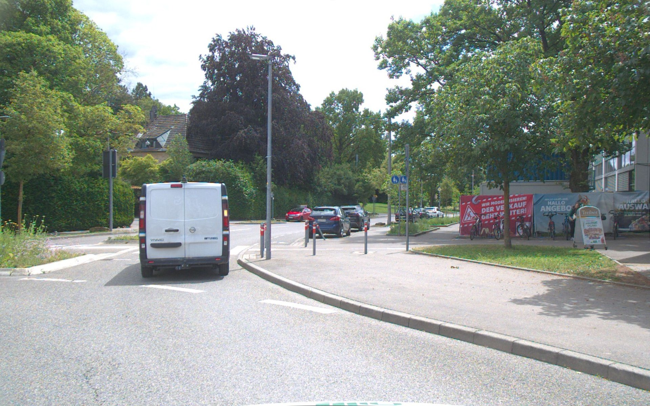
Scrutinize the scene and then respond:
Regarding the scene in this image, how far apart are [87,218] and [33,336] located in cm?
2934

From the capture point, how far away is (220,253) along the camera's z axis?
11370mm

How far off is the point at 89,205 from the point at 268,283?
2744 cm

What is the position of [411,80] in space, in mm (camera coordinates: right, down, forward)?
(4443, -6242, 30014)

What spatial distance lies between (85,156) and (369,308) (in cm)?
2745

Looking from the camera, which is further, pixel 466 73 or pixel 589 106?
pixel 466 73

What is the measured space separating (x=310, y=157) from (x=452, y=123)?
51449mm

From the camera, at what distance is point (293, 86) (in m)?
71.4

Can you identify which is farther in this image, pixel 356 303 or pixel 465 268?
pixel 465 268

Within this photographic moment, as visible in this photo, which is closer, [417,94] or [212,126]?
[417,94]

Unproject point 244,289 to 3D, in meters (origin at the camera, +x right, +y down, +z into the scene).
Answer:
(-1.56, 1.55, 9.90)

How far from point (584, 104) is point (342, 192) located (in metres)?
66.3

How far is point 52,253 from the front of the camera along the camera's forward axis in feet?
43.7

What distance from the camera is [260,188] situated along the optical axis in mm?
57800

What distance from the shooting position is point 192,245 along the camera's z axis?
1095cm

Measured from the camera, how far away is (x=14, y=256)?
12544 millimetres

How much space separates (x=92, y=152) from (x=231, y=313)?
2611cm

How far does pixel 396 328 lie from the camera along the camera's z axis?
670 centimetres

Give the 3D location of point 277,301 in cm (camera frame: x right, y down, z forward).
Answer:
(-84, 154, 868)

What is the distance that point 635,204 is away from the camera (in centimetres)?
2481

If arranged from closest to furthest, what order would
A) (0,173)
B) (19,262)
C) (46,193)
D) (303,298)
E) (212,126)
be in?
(303,298) → (19,262) → (0,173) → (46,193) → (212,126)

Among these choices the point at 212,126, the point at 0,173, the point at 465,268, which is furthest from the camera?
the point at 212,126

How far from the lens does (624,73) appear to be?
808cm
